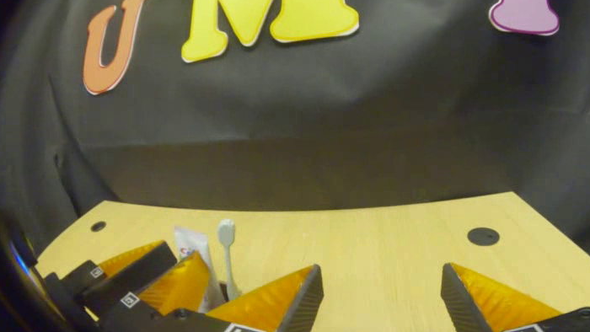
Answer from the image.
Checking: how far is the surface at 547,108 from the surface at 483,207?
Options: 26.2 cm | 17.4 cm | 11.5 cm

26.2 cm

need distance the surface at 185,152 to the surface at 494,203
Options: 64.2 cm | 138.0 cm

64.2 cm

Which of the surface at 494,203 or the surface at 185,152 is the shorter distance from the camera?
Options: the surface at 185,152 | the surface at 494,203

the surface at 494,203

From where this photo was taken, how far away is the surface at 483,207?
Options: 79.6 cm | 148.2 cm | 42.8 cm

42.8 cm

How far off is the surface at 304,245 from whoever took this picture?
Options: 11.7 cm | 22.6 cm | 43.6 cm

43.6 cm

hey which is further back, the surface at 239,28 or the surface at 229,157
Options: the surface at 239,28 | the surface at 229,157

the surface at 229,157

